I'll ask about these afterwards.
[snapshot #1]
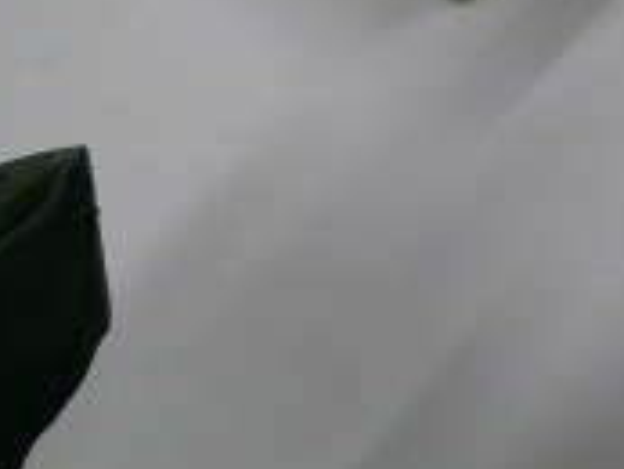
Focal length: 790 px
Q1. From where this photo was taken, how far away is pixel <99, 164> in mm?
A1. 178

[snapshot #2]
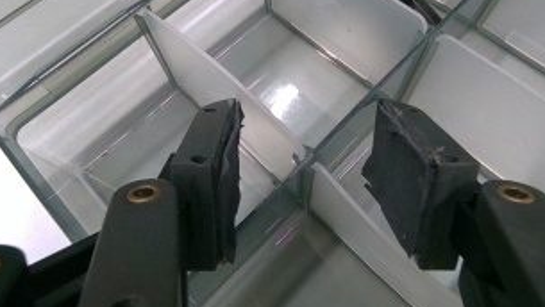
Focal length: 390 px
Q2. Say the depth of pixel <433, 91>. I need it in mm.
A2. 115

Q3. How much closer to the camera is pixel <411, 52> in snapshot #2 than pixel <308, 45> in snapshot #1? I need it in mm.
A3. 81

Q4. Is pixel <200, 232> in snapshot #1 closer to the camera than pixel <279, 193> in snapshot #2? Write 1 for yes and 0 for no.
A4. 0

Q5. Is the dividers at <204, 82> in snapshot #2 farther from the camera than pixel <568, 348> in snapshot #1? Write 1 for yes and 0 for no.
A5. 0

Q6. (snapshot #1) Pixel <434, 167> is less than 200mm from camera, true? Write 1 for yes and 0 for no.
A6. 1

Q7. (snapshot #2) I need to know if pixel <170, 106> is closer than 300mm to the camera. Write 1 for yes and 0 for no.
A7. 1

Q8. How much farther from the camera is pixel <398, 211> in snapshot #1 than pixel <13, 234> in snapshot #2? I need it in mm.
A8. 27

